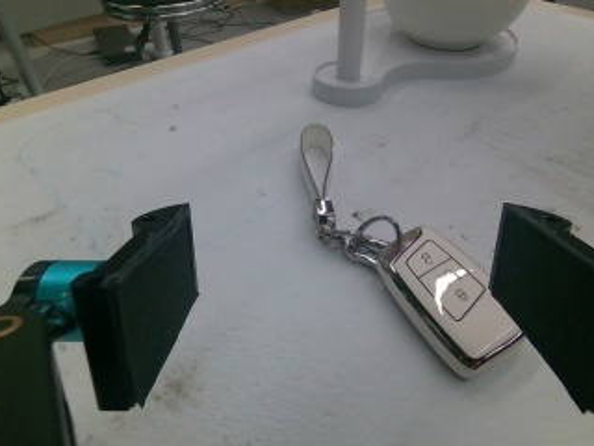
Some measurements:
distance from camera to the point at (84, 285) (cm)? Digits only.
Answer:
6.8
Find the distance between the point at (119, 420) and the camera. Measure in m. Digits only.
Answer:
0.140
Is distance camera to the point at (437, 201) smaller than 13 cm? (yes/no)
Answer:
No
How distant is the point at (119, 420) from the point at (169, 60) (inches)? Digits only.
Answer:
13.5
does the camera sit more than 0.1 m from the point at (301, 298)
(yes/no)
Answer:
Yes
